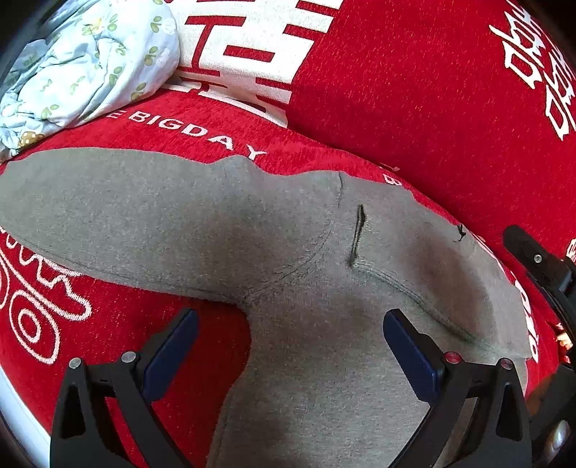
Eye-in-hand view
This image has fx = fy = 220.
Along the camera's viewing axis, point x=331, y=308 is 0.143 metres out.
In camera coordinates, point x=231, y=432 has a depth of 0.084 metres.
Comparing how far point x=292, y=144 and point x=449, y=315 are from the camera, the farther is point x=292, y=144.
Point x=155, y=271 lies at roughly 0.127 metres from the camera.
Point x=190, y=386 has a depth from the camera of 0.107 metres.
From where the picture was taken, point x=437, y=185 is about 0.287 metres away.
